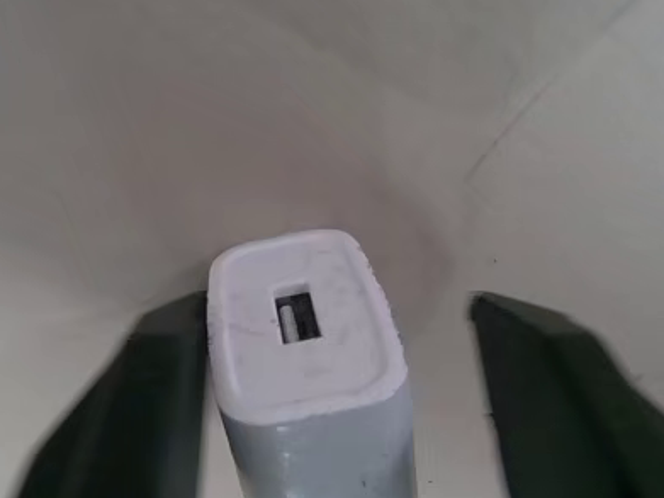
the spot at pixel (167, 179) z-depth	9.4 centimetres
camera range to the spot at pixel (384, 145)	9.8 centimetres
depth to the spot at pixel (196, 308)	9.3 centimetres
